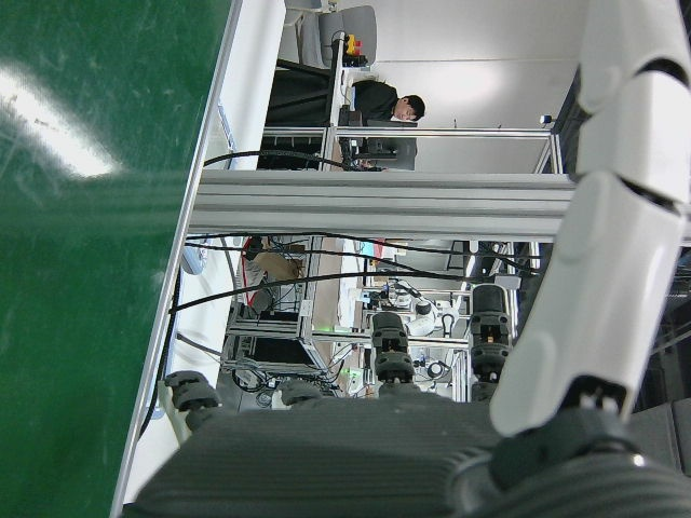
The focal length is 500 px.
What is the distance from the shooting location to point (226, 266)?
1.172m

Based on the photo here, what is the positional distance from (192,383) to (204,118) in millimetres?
200

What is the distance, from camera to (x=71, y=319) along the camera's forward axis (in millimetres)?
227

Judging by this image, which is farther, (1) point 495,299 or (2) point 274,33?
(2) point 274,33

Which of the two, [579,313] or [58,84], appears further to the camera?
[58,84]

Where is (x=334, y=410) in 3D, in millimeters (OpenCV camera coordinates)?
(-3, 35, 118)

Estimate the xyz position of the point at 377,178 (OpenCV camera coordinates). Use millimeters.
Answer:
(30, -82, 489)

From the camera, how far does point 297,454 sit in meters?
0.094

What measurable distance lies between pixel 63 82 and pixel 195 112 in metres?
0.143

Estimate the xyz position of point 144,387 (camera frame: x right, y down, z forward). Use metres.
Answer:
(-0.118, 0.073, 0.291)

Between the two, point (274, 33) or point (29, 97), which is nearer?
point (29, 97)

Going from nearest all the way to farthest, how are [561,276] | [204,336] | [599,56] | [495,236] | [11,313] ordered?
[561,276] → [599,56] → [11,313] → [495,236] → [204,336]

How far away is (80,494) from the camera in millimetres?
236

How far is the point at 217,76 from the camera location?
39.0 cm

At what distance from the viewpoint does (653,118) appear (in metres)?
0.117

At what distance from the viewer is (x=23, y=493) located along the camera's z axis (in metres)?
0.199

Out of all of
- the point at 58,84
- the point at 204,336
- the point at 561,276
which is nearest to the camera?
the point at 561,276

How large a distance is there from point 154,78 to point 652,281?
283 mm

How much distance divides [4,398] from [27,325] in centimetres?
2.9

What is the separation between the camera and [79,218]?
0.754ft

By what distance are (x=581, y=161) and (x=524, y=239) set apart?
0.359 metres

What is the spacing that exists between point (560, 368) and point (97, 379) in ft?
0.742

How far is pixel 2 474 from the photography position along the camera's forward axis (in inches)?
7.41
